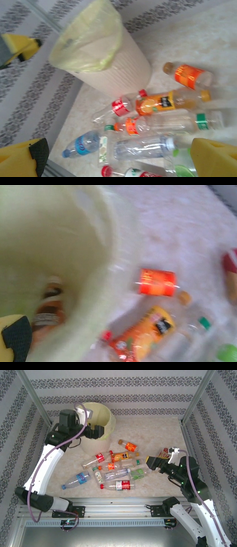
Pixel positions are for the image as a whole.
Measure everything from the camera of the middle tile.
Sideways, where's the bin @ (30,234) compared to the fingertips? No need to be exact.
left: 18 centimeters
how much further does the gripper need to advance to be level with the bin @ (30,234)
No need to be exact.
26 centimeters
